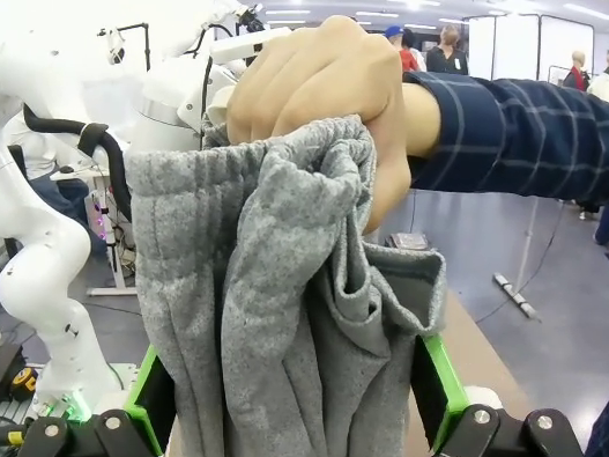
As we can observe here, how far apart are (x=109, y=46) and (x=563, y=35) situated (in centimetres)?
481.1

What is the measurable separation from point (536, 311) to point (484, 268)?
568mm

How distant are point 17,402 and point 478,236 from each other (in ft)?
10.62

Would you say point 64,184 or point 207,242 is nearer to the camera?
point 207,242

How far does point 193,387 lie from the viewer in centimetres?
11.3

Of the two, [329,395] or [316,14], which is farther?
[316,14]

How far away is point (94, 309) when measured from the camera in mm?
2399

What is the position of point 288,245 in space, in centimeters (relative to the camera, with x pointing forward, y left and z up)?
(9.7, 0.4, -0.4)

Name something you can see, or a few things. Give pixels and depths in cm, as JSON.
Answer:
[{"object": "blue checked sleeve", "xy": [535, 133], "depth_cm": 27.7}]

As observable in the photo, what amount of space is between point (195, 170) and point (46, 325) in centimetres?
70.1

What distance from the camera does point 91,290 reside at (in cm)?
255.3

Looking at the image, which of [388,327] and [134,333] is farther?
[134,333]

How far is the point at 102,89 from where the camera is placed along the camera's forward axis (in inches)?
93.96

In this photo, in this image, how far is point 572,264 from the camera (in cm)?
268.7

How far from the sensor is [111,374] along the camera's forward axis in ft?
2.61

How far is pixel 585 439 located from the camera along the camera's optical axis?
134.9 centimetres

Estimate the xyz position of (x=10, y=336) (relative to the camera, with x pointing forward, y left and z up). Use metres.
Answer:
(1.970, 1.714, -0.630)

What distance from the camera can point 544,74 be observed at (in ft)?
13.73
